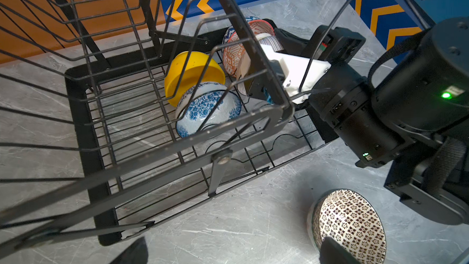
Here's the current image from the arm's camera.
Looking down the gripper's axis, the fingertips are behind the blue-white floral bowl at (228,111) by 22.8 centimeters.
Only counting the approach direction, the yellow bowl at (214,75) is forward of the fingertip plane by 26.7 centimeters.
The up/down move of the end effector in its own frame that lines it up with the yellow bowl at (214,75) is 5.1 centimeters up.
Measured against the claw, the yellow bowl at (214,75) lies left.
